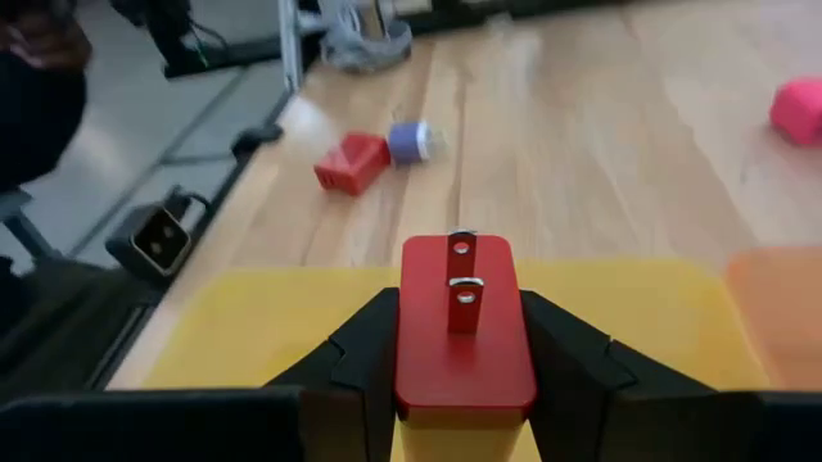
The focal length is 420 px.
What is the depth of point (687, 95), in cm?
36.9
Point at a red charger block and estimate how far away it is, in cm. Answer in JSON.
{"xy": [355, 162], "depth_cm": 35.4}
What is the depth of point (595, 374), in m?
0.06
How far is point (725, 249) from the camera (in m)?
0.25
